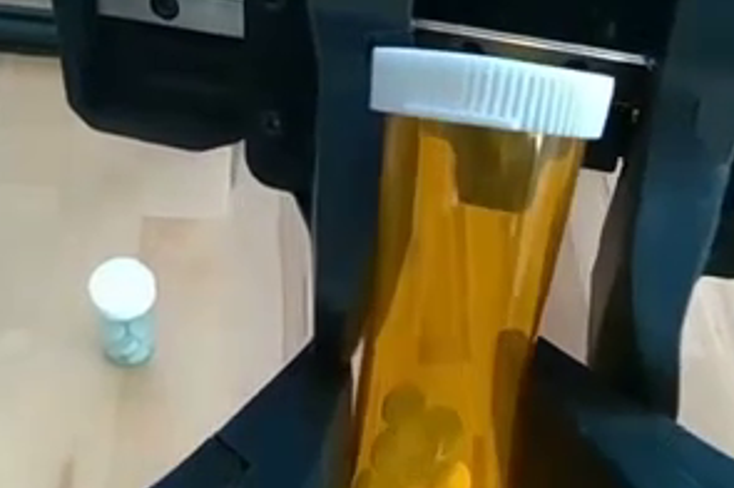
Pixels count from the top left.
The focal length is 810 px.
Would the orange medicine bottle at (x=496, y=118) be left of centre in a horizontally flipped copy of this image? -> Yes
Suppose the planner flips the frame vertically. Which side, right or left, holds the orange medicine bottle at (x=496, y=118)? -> Right
